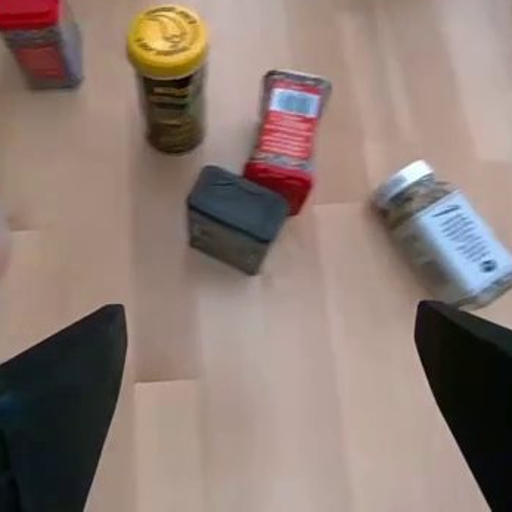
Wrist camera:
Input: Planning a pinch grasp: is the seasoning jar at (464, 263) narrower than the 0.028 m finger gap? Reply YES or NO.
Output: NO.
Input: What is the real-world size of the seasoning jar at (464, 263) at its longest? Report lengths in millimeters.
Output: About 106 mm.
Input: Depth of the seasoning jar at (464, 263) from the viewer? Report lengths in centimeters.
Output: About 31.8 cm.
